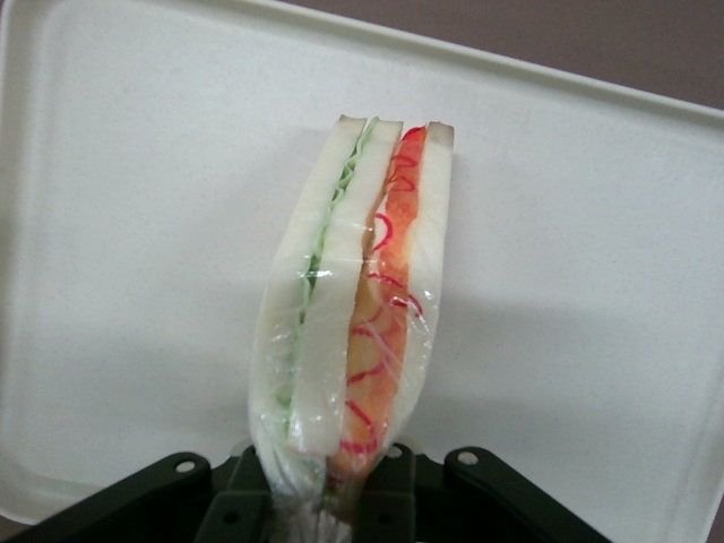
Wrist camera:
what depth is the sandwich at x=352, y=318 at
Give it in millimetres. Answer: 117
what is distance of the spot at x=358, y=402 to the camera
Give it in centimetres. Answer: 10.9
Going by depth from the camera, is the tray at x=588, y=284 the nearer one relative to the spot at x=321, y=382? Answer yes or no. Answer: no
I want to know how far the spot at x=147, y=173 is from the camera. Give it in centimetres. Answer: 20.5
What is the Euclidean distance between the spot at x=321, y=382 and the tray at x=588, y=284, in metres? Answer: 0.162
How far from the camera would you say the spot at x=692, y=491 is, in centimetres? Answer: 23.3
